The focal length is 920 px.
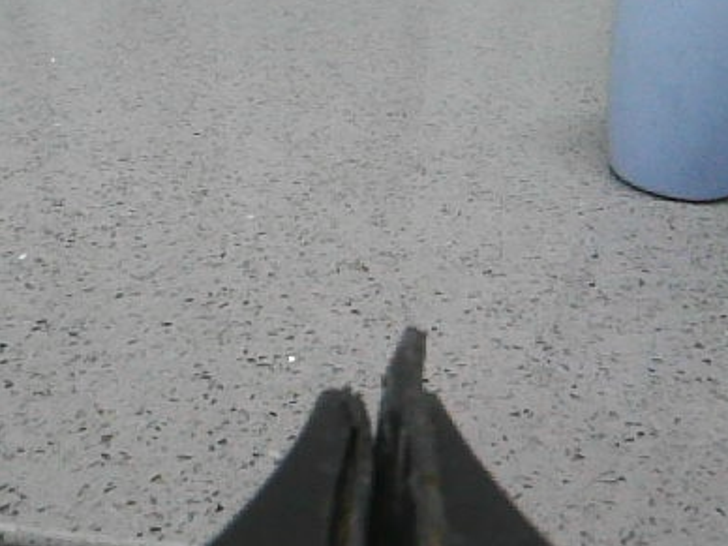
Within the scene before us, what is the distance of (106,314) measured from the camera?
10.46 inches

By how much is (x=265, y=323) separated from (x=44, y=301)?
6.5 centimetres

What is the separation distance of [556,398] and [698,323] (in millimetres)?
65

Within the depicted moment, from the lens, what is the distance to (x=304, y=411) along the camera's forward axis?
23.2 cm

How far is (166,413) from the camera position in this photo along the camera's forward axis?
0.750 feet

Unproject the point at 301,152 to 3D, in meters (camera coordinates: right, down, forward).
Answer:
(-0.026, -0.050, 0.378)

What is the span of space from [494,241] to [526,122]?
0.412 feet

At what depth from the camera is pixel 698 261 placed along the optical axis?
314 millimetres

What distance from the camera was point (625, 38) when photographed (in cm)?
33.9

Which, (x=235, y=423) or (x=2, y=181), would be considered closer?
(x=235, y=423)

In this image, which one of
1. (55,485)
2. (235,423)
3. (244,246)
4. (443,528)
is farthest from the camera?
(244,246)

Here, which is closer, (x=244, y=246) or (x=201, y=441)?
(x=201, y=441)

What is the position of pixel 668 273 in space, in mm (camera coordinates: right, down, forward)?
(101, 0, 304)

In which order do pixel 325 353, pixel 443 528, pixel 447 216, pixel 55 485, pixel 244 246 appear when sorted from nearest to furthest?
pixel 443 528 < pixel 55 485 < pixel 325 353 < pixel 244 246 < pixel 447 216

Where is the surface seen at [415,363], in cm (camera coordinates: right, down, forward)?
(0.7, 1.3, 12.9)

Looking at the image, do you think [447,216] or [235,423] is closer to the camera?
[235,423]

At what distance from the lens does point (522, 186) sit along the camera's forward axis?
0.36 metres

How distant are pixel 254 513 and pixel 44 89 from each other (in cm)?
38.1

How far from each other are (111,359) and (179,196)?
102 mm

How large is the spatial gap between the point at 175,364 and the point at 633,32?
20.6 centimetres

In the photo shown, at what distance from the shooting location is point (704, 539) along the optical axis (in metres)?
0.20

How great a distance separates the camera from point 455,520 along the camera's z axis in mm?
85

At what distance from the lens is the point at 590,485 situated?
0.21 metres
